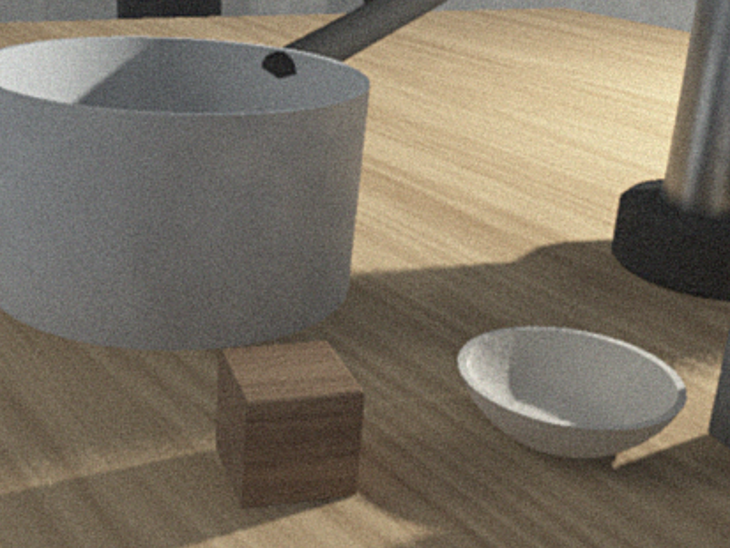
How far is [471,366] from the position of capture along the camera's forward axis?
1.247 ft

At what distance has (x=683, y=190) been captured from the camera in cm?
52.3

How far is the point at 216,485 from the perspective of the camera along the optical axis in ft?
1.083

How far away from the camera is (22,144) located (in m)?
0.395

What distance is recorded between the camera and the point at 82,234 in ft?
1.305

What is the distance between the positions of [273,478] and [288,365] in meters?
0.035

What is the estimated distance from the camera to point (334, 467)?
1.063 feet

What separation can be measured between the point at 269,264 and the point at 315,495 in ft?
0.389

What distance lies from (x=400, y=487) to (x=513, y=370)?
82 millimetres

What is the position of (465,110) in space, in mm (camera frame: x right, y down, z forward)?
(82, -134, 869)

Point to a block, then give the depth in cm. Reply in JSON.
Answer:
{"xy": [288, 423], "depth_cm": 31.3}

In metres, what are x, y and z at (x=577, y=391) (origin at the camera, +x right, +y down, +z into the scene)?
(0.079, 0.044, 0.399)

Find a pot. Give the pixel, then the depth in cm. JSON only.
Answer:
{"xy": [177, 186], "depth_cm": 38.9}

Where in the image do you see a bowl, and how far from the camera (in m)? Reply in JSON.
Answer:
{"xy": [570, 389], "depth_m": 0.400}

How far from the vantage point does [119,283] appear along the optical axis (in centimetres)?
40.3

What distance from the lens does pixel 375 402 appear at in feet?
1.277
